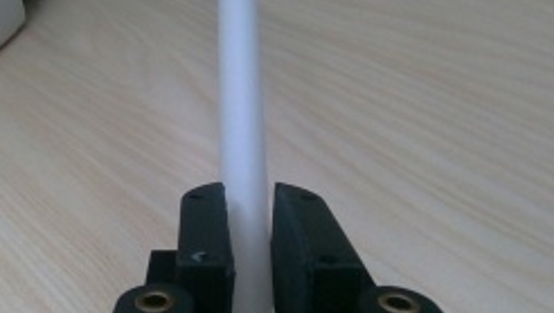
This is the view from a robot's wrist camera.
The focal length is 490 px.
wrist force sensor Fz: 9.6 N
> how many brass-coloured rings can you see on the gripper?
two rings
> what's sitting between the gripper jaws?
A white rod is between the black jaws.
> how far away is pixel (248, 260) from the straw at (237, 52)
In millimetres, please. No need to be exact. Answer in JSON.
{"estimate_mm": 73}
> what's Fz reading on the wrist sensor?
Fz is reading 9.6 N.
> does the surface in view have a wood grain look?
Yes, it has a light wood grain pattern.
